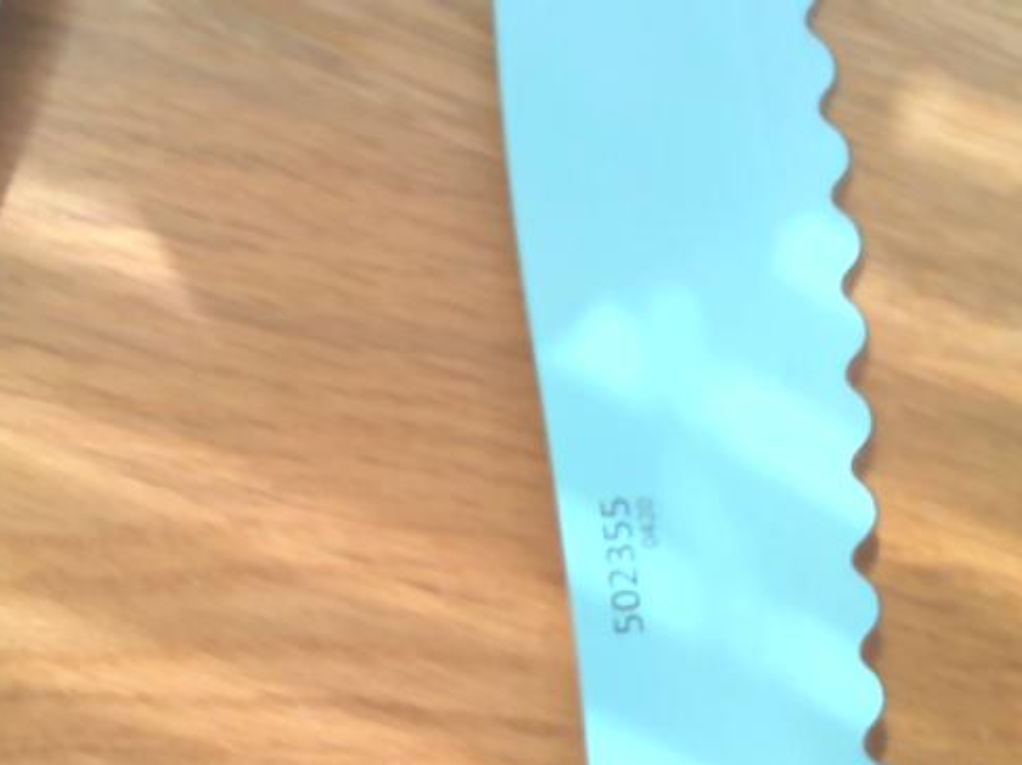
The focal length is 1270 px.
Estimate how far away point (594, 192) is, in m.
0.142
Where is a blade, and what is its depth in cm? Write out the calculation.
Position in the image: (690, 463)
Edge pixels: (552, 463), (868, 428)
Size in the image = sqrt((868 - 552)**2 + (463 - 428)**2) = 318 px
Real size ~ 3.5 cm
Depth = focal length * real size / size in the image = 1270 * 3.5 / 318 = 14.0 cm
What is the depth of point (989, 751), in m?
0.143
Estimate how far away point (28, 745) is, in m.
0.146
